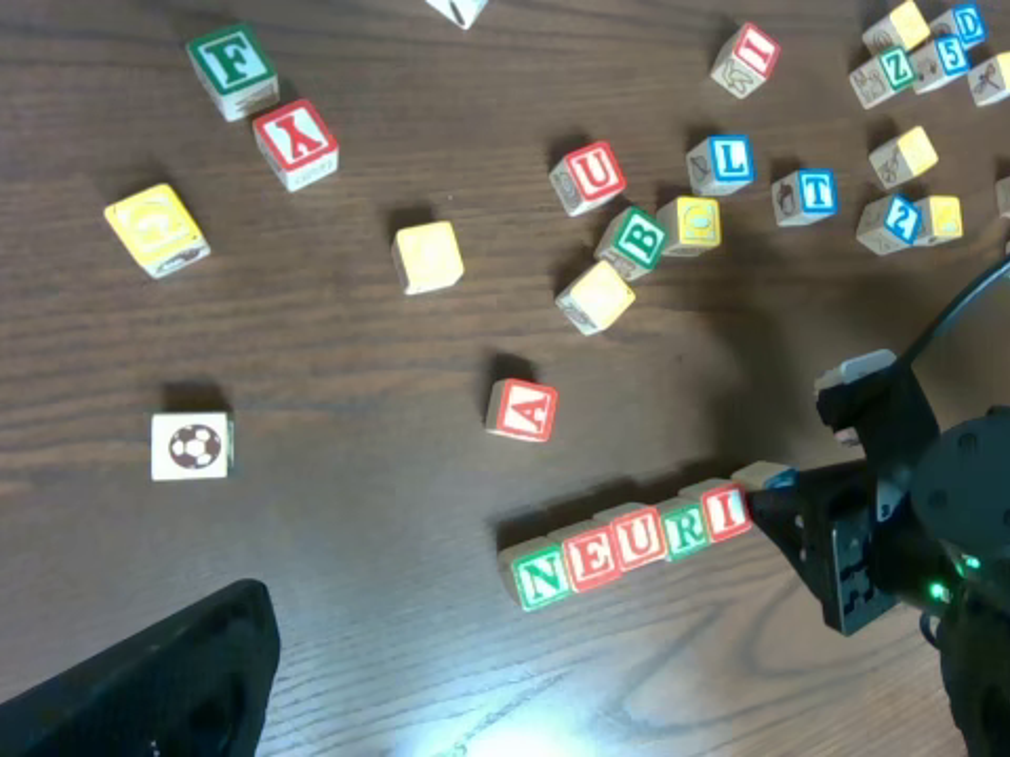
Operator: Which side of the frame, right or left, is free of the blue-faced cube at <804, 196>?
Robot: left
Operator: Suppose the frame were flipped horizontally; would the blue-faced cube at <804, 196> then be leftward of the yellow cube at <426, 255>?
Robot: yes
